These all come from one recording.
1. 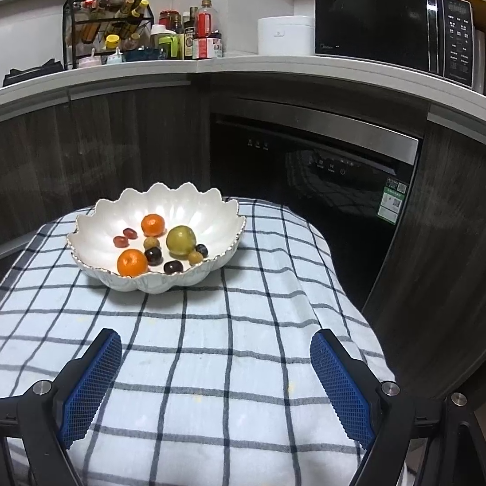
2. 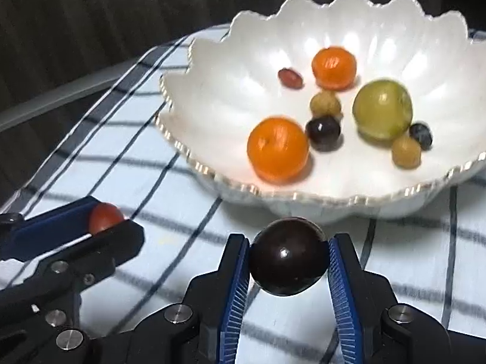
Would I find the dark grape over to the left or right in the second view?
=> right
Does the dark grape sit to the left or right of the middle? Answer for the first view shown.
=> left
